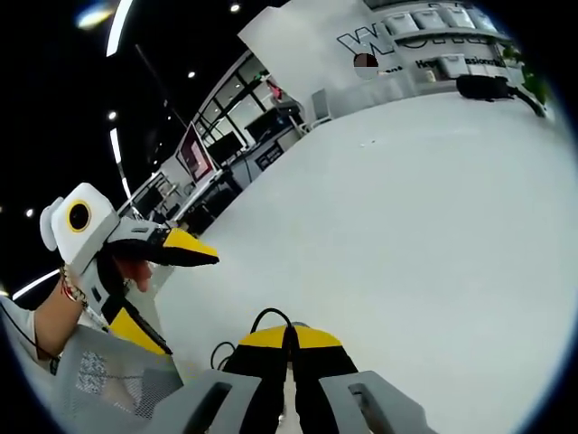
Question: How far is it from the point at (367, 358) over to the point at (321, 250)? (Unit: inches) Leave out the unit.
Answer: 5.5

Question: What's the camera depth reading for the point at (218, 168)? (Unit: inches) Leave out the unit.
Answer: 25.9

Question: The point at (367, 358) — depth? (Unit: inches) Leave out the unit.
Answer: 4.4

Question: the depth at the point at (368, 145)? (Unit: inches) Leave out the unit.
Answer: 16.0

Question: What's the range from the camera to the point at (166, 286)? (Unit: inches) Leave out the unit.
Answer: 17.7

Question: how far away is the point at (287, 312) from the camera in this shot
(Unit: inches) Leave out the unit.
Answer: 7.4

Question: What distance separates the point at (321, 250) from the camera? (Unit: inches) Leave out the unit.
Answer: 9.1

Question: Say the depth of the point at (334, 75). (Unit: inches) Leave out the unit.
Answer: 60.9

